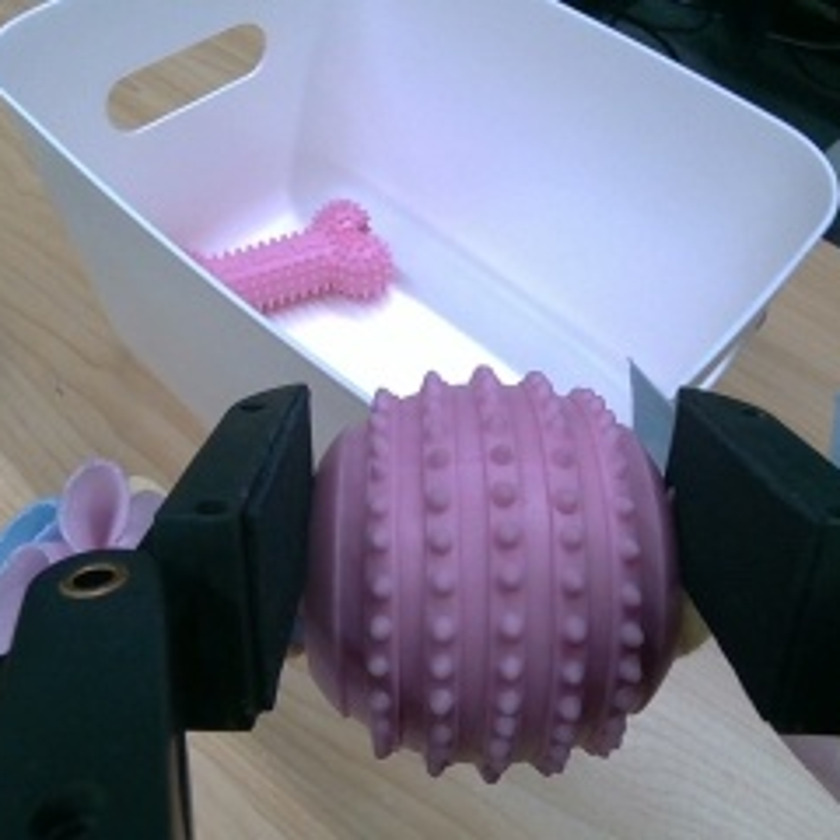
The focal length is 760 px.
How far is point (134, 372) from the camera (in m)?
0.363
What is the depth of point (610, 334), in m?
0.358
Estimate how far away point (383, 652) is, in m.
0.079
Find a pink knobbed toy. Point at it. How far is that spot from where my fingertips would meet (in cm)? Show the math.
Where the fingertips would meet: at (489, 464), depth ~ 11.2 cm
Pink knobbed toy: at (495, 600), depth ~ 7.9 cm
Forward = object depth - fingertip depth = 7.9 - 11.2 = -3.3 cm
Right of the fingertips ~ -0.2 cm
Down from the fingertips ~ 1.2 cm
Total distance = sqrt(forward**2 + right**2 + down**2) = sqrt((-3.3)**2 + (-0.2)**2 + 1.2**2) = 3.5 cm
